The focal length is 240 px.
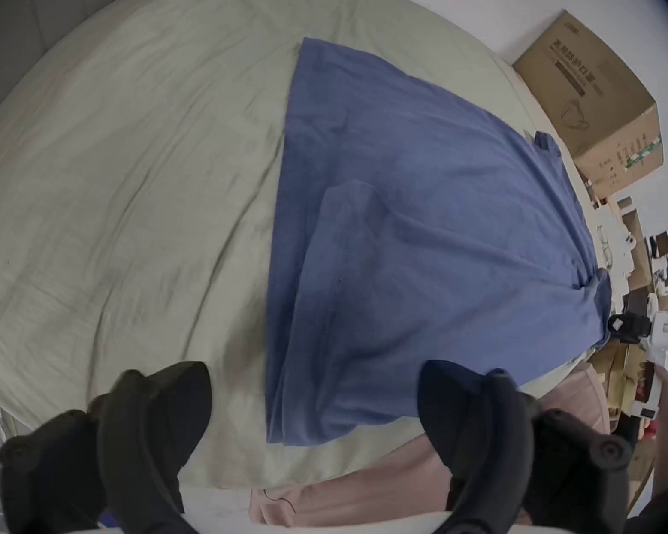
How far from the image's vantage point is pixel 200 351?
0.359ft

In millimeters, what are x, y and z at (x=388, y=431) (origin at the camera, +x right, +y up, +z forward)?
(37, -107, 134)

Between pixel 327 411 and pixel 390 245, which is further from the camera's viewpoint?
pixel 390 245

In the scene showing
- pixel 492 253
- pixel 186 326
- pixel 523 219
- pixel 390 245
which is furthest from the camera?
pixel 523 219

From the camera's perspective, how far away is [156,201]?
0.120 m

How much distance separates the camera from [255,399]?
0.113 metres

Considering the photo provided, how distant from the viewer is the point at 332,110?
0.180 meters

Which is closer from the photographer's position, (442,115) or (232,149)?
(232,149)

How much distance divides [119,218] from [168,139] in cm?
6.7

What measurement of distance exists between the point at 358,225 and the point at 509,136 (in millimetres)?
323

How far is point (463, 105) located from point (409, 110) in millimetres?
138

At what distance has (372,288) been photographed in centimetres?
15.2

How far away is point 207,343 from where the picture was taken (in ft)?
0.368

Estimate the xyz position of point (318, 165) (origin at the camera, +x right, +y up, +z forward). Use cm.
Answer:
(-1.0, 7.2, 16.2)

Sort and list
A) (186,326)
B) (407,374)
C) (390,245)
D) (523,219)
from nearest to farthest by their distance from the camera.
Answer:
(186,326) → (407,374) → (390,245) → (523,219)

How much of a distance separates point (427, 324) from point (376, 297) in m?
0.043

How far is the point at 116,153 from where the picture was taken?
0.376 ft

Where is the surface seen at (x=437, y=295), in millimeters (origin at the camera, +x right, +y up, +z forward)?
(75, -21, 166)

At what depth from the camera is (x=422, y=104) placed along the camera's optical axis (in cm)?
22.8

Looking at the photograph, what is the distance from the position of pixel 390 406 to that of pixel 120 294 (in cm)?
17.2

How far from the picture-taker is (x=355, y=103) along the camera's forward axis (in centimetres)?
19.2

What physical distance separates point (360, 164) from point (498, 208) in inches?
6.17

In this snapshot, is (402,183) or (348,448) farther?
(402,183)
